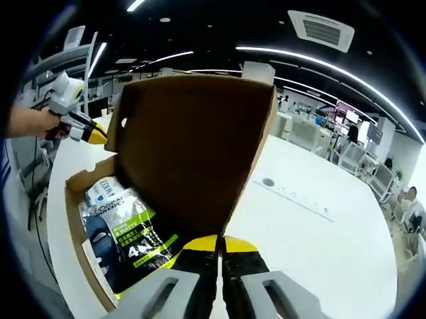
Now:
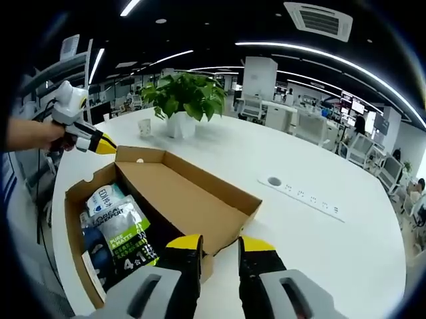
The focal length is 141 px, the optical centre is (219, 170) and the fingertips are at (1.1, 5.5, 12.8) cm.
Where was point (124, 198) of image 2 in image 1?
[127, 189]
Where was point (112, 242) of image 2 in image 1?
[116, 230]
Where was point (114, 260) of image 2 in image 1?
[118, 247]
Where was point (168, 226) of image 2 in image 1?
[174, 215]
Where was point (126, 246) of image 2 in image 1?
[131, 234]
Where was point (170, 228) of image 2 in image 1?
[175, 217]
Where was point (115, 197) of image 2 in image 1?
[118, 187]
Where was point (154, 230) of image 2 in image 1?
[160, 220]
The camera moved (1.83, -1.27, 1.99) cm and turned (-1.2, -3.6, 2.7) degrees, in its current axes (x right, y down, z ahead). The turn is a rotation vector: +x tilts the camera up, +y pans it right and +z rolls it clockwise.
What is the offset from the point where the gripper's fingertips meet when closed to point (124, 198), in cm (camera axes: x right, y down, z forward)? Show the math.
Match in image 1: (127, 189)
Lens distortion: too large to triangulate
Depth by eye ≈ 20.3 cm
Right of the camera ≈ -16.7 cm
Down from the camera ≈ 4.9 cm
Offset = (right, down, depth) - fingertips = (-16.7, 4.9, 20.3) - (1.1, 5.5, 12.8) = (-17.8, -0.6, 7.5) cm
Between the fingers? no
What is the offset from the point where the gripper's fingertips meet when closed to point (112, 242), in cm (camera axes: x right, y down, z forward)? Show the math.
Match in image 1: (116, 230)
Lens distortion: too large to triangulate
Depth by eye ≈ 13.3 cm
Right of the camera ≈ -14.8 cm
Down from the camera ≈ 10.0 cm
Offset = (right, down, depth) - fingertips = (-14.8, 10.0, 13.3) - (1.1, 5.5, 12.8) = (-15.9, 4.5, 0.5) cm
Between the fingers? no
